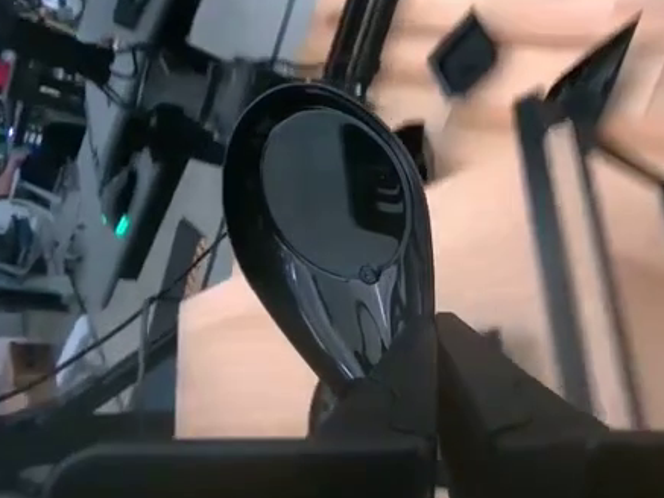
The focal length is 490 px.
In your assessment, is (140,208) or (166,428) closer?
(166,428)

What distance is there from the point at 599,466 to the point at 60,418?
1.795 feet

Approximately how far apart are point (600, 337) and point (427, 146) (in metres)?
0.312

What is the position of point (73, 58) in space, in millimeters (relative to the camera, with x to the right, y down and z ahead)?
(-307, -229, 627)

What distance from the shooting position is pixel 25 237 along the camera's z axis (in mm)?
4503

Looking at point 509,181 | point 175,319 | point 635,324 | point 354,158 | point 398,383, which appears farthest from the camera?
point 175,319

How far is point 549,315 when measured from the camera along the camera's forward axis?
0.530ft

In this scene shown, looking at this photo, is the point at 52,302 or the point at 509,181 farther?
the point at 52,302

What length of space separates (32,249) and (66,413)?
4660 mm

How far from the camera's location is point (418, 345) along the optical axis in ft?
0.277

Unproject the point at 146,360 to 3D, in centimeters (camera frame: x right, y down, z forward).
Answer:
(-18.3, 11.2, 51.3)

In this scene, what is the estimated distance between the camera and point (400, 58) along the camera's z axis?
520mm

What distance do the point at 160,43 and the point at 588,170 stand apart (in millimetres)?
745

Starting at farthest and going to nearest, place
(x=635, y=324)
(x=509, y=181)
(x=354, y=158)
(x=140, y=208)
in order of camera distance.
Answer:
(x=140, y=208) → (x=635, y=324) → (x=509, y=181) → (x=354, y=158)

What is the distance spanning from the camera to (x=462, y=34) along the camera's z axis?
0.435 m

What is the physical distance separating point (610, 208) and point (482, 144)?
129 millimetres

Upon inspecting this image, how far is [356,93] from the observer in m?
0.543

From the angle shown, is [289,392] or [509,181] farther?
[289,392]

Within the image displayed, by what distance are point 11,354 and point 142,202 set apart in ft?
14.961

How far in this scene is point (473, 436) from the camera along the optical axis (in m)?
0.070

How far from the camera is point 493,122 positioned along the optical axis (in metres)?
0.410

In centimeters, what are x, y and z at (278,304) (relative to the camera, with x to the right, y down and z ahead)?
(-1.5, 1.6, 14.2)

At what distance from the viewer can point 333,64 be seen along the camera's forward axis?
1.932 feet
